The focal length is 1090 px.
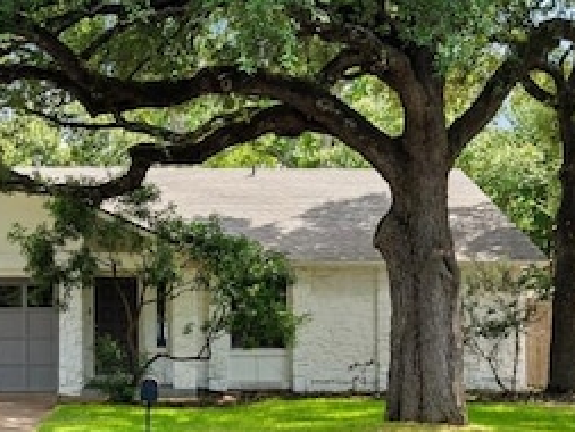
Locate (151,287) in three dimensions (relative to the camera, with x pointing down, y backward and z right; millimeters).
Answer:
(1347, -20393, -2571)

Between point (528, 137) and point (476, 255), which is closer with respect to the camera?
point (476, 255)

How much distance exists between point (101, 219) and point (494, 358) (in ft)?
28.5

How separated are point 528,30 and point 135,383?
9.28 m

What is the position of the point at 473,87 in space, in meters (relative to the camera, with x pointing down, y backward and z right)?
(-2.70, -24.06, 3.92)

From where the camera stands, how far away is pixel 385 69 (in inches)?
576

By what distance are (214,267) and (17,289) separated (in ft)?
15.9

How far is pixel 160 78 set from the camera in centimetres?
1685

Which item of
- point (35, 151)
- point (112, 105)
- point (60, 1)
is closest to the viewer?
point (60, 1)

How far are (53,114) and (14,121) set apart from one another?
33.8 feet

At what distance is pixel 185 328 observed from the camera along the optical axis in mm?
20495

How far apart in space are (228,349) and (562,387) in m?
6.61

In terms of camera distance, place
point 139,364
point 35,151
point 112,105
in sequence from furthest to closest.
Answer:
point 35,151 > point 139,364 > point 112,105

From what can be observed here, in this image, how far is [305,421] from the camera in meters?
15.7

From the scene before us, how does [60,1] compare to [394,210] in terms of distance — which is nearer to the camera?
[60,1]

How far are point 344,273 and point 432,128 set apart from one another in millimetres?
7764

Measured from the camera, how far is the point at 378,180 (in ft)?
83.8

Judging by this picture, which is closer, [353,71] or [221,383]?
[353,71]

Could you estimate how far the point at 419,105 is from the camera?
1461cm

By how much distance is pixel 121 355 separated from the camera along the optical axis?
62.3 ft

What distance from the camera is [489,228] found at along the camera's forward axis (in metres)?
22.9

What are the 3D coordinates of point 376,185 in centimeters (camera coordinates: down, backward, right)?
(-68, -2535, 199)

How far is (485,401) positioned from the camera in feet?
66.8
